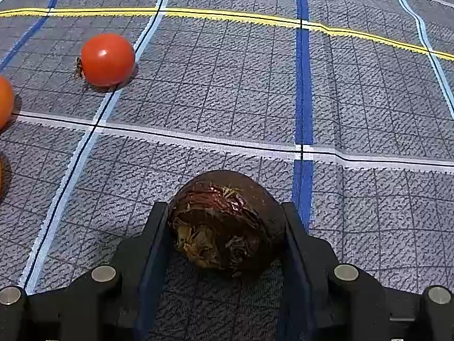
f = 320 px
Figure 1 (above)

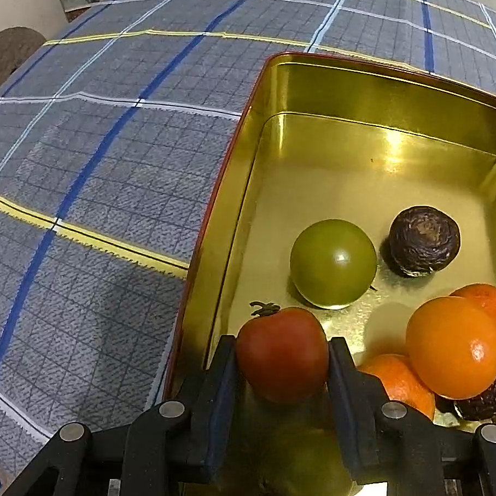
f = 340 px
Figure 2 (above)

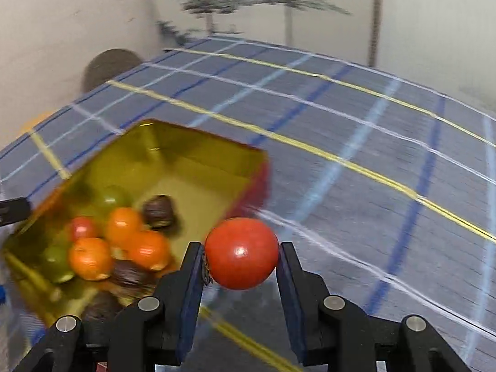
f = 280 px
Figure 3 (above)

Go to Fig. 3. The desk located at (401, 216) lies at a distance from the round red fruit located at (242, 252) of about 8.5 inches.
